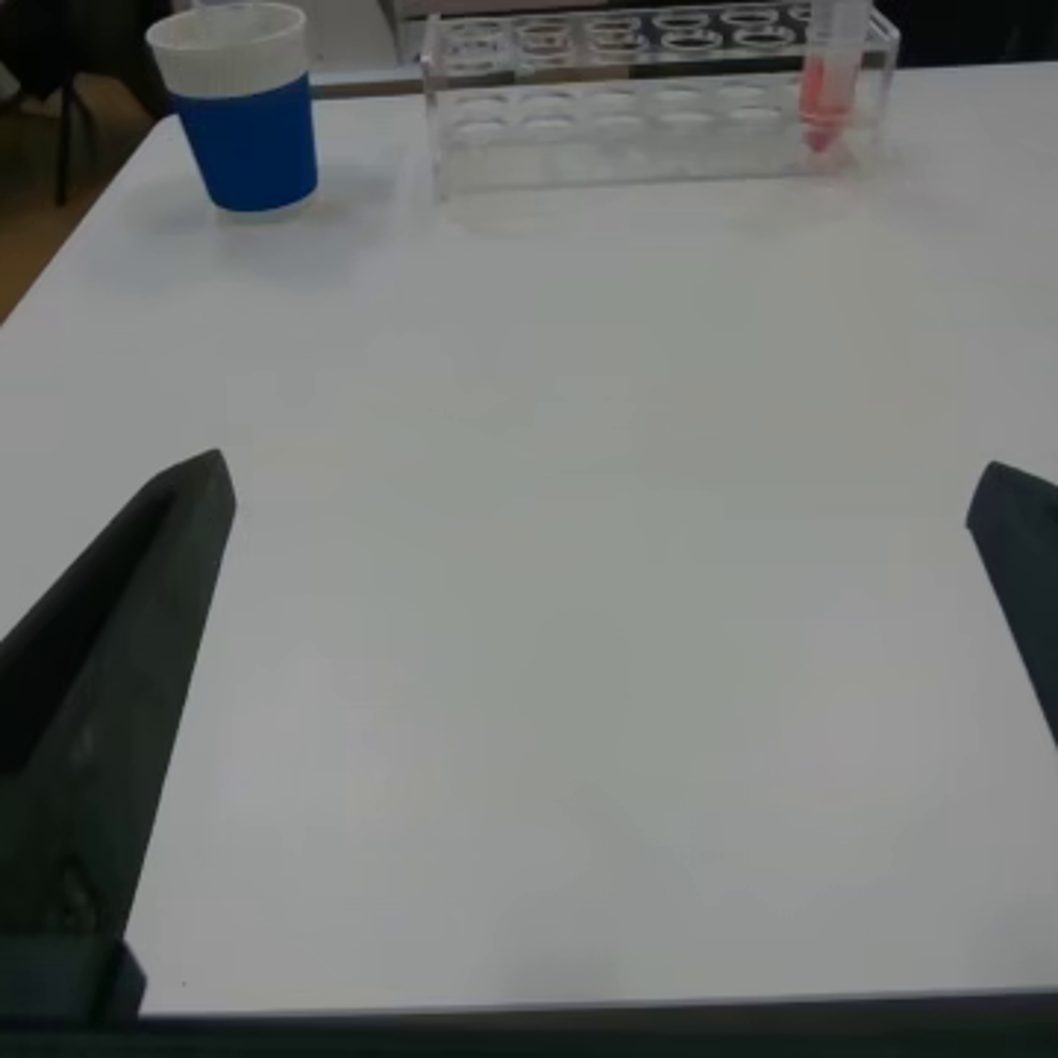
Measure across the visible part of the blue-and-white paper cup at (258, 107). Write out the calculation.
True size ≈ 6.3 cm
Edge pixels: (180, 114), (309, 103)
Size in pixels = √((309 - 180)² + (114 - 103)²) = 129 px
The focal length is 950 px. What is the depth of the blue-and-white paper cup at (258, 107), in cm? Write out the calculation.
Distance from the camera = focal length × true size / size in pixels = 950 × 6.3 / 129 = 46.4 cm
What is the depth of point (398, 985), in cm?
21.6
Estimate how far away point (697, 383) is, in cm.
38.0
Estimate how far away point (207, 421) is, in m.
0.378
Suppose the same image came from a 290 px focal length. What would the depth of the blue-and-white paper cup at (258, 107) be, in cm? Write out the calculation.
Distance from the camera = focal length × true size / size in pixels = 290 × 6.3 / 129 = 14.2 cm
